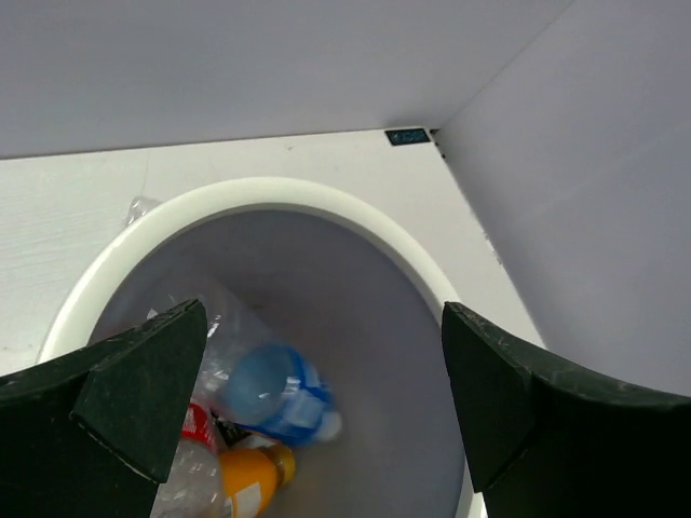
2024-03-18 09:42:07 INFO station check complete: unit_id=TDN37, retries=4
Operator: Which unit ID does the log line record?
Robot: The log line records the unit ID TDN37.
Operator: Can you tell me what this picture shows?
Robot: Two dark gripper fingers reach over a round, white-rimmed bin with several plastic bottles inside, set against plain pale walls.
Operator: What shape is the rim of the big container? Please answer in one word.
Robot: Round
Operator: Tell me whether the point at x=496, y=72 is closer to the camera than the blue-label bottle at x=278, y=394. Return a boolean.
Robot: false
